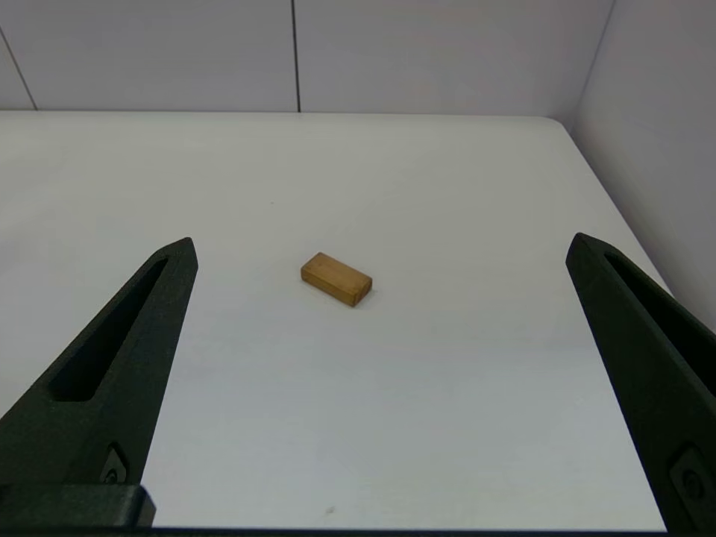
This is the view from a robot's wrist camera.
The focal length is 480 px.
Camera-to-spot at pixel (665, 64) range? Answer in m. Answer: 0.466 m
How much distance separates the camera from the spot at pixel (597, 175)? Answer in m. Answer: 0.587 m
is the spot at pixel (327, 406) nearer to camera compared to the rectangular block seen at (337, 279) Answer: yes
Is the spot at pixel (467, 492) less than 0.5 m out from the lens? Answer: yes
